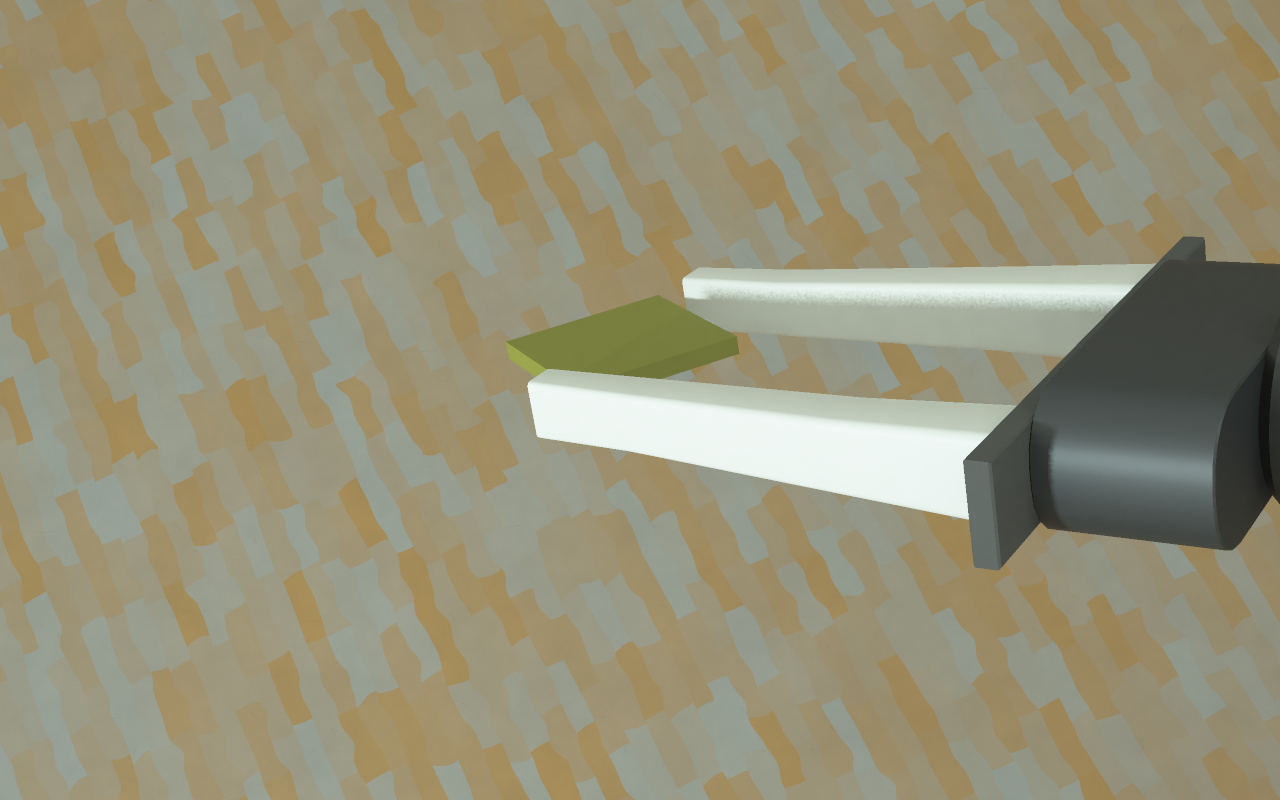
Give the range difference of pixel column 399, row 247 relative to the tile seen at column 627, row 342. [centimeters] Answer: Approximately 120.0 cm
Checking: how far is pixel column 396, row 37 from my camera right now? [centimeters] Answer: Approximately 178.3 cm
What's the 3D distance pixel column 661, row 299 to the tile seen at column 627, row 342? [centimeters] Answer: Approximately 3.1 cm
